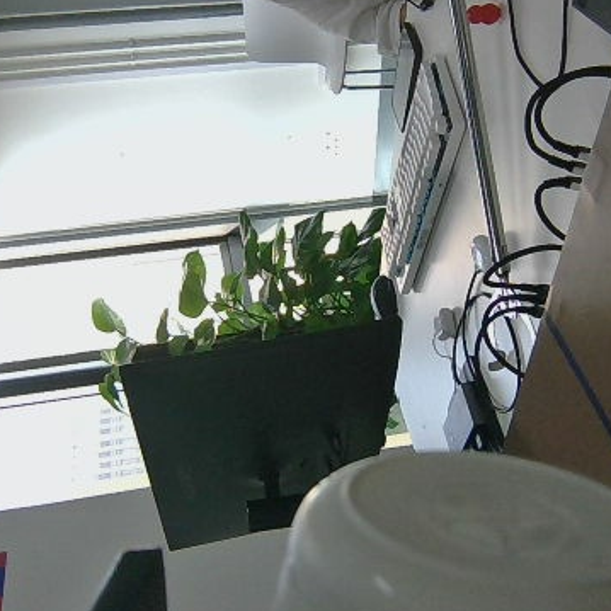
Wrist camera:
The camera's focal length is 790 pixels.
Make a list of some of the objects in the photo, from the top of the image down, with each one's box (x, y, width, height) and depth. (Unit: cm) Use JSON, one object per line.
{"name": "red round object", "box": [466, 3, 36, 23], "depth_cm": 86.4}
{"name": "white keyboard", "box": [381, 60, 84, 234], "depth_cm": 103.4}
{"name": "black monitor", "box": [121, 317, 281, 233], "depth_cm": 97.4}
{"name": "black power adapter", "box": [444, 381, 60, 72], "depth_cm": 104.9}

